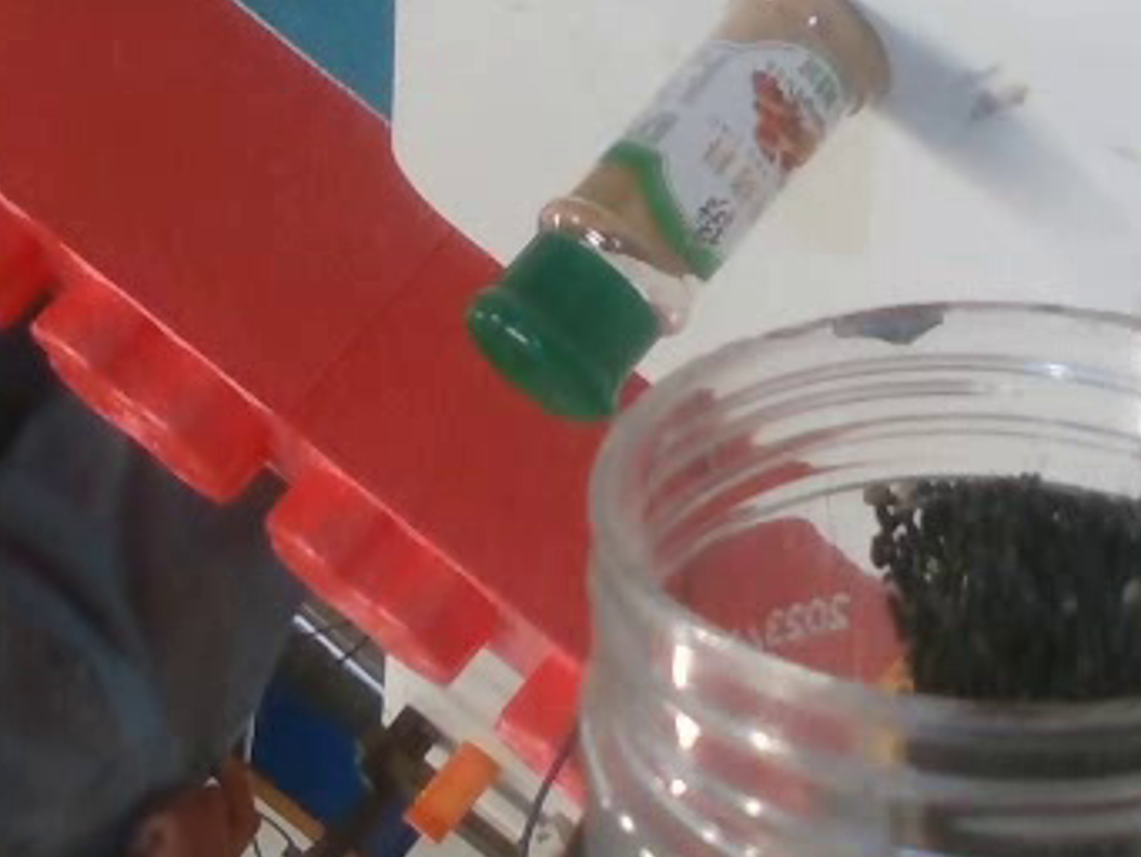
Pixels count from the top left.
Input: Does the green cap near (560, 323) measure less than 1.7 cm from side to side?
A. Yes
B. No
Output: B
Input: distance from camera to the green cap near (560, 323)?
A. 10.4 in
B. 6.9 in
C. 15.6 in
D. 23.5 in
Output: C
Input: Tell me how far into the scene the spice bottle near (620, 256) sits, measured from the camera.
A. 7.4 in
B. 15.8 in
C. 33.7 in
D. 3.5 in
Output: B
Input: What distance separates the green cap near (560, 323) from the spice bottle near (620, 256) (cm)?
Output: 1.9 cm.
